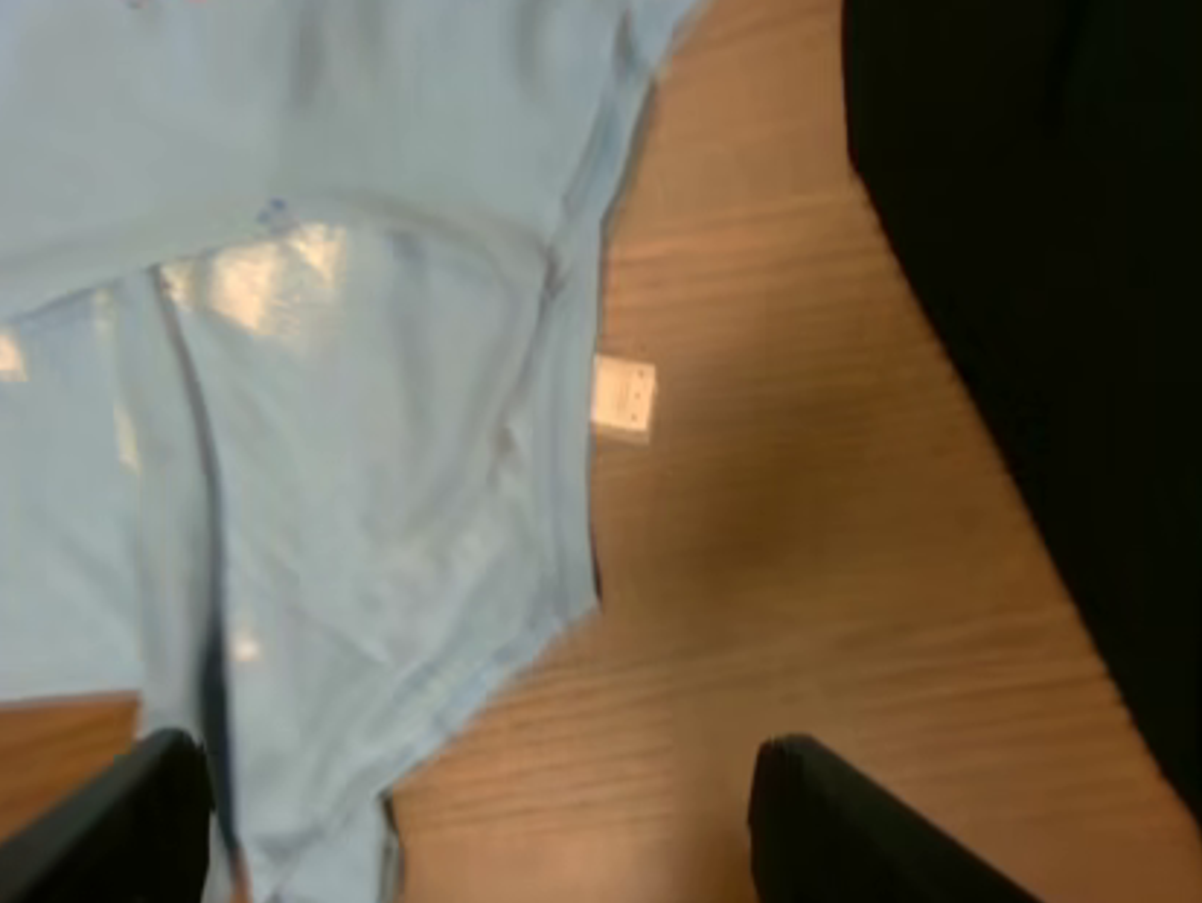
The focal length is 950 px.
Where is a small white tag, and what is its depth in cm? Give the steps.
Location: (624, 380)
Endpoints: (620, 437), (625, 362)
Size in pixels = sqrt((625 - 620)**2 + (437 - 362)**2) = 75 px
Physical size ~ 2.9 cm
Depth = focal length * physical size / size in pixels = 950 * 2.9 / 75 = 36.7 cm
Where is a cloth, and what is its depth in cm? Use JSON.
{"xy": [1136, 77], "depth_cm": 30.7}
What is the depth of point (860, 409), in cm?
35.0
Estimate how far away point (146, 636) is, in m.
0.430
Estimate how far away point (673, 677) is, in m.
0.380
